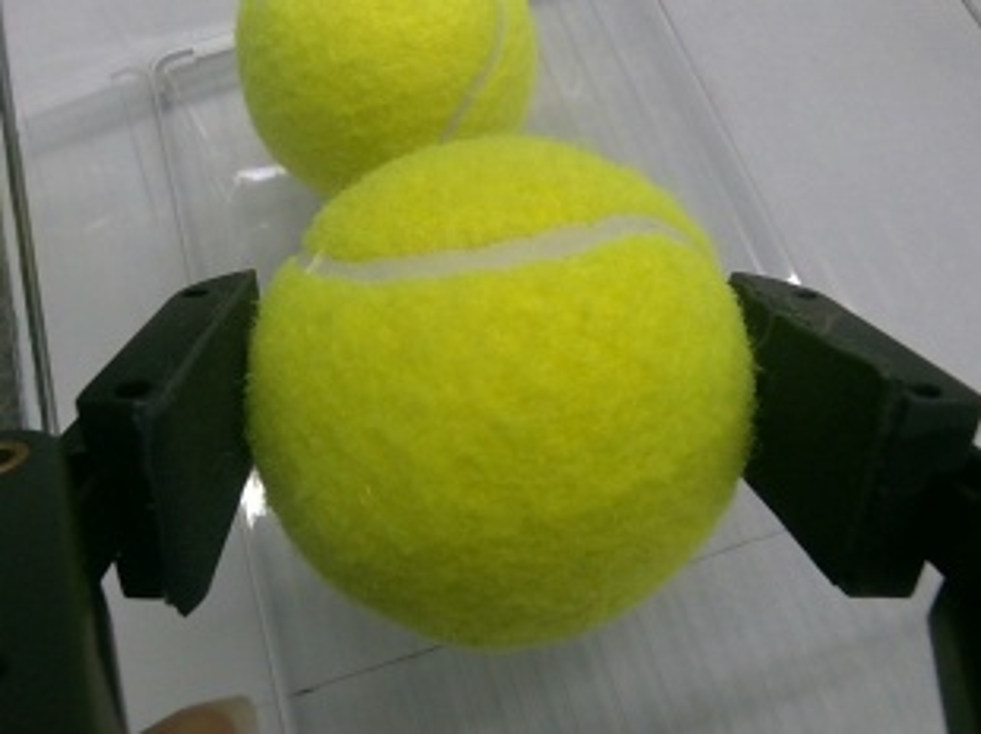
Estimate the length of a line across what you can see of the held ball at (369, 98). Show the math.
Physical size ≈ 6.0 cm
Endpoints: (245, 98), (530, 98)
Apparent size = 530 - 245 = 285 px
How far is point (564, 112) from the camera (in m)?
0.192
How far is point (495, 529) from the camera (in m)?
0.077
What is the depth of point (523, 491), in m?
0.076
